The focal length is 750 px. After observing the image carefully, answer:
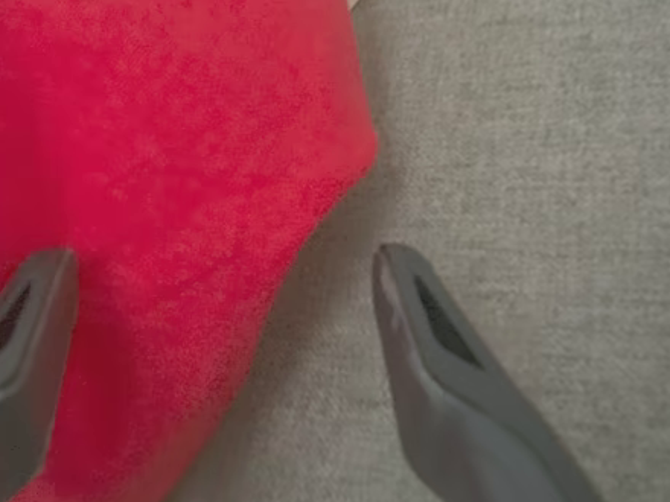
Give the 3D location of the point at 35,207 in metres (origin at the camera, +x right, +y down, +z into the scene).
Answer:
(-0.050, -0.007, 0.119)

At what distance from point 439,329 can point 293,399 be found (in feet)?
0.118

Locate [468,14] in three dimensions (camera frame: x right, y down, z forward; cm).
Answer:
(2.6, -4.7, 15.0)

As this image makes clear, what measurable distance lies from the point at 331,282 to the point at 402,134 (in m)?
0.032

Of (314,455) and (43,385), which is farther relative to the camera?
(314,455)

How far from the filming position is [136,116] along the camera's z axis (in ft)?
0.403

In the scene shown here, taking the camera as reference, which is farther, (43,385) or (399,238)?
(399,238)

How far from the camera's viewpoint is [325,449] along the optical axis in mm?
116

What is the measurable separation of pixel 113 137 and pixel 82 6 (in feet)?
0.074

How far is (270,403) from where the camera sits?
126 mm

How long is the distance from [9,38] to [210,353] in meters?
0.063

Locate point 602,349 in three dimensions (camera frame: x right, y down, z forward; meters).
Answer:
(0.037, 0.014, 0.108)

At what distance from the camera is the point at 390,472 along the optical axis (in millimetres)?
111

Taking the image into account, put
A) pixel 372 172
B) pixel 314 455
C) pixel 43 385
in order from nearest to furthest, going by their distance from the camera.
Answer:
pixel 43 385
pixel 314 455
pixel 372 172

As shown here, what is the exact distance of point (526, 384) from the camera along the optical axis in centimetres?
11.0

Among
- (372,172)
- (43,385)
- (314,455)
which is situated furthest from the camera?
(372,172)

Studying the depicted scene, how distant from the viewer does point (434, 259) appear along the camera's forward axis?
0.410 ft

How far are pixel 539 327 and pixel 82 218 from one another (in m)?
0.075

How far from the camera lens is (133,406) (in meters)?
0.124

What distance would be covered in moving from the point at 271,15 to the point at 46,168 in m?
0.048

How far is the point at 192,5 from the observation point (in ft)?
0.413

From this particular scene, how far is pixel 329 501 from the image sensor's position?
113 millimetres

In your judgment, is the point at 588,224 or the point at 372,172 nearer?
the point at 588,224
